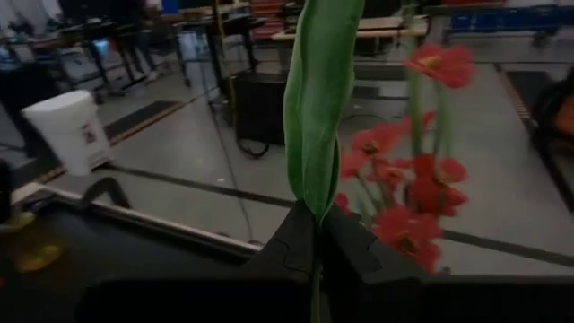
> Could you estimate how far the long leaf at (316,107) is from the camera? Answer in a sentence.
Looking through the camera, the long leaf at (316,107) is about 91 mm away.
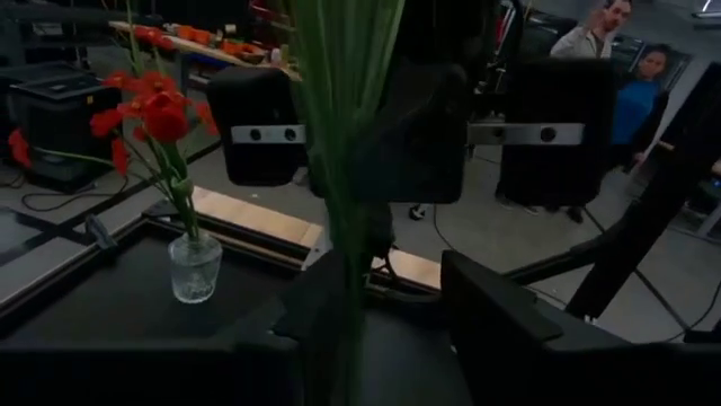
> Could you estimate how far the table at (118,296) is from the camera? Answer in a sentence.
Looking through the camera, the table at (118,296) is about 497 mm away.
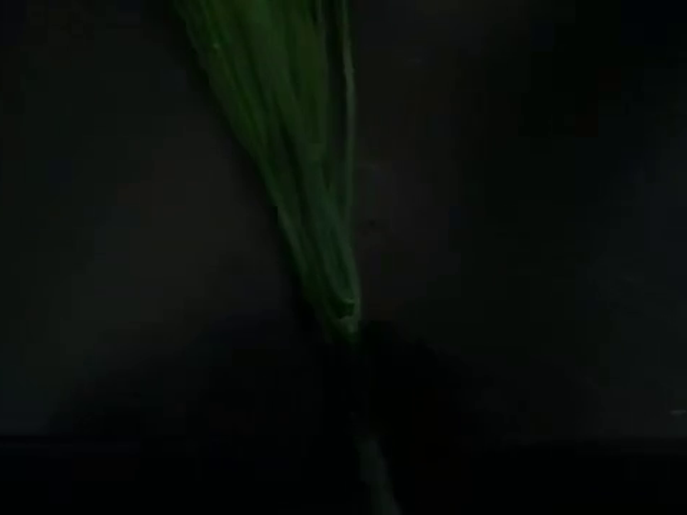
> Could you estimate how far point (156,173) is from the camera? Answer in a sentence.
Looking through the camera, point (156,173) is about 104 mm away.
